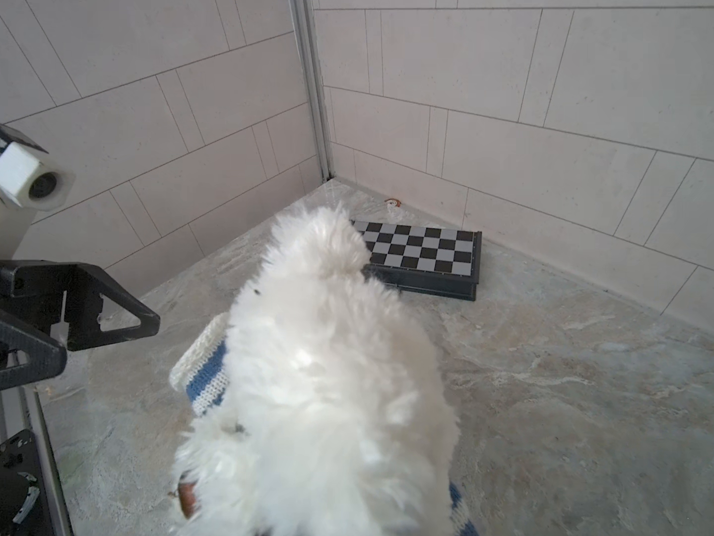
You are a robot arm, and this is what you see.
Pixel (591,396) is less than 700 mm from camera, true? Answer in JSON. Answer: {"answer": true}
I'm trying to tell which is farther from the camera, pixel (700,44) or pixel (130,173). Answer in JSON. Answer: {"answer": "pixel (130,173)"}
Tell me the distance from the viewpoint to pixel (671,485). Give it in mm. Answer in JSON. Answer: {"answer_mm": 352}
Need depth of pixel (567,407) from the camera. Give it in mm. Answer in JSON. Answer: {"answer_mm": 416}
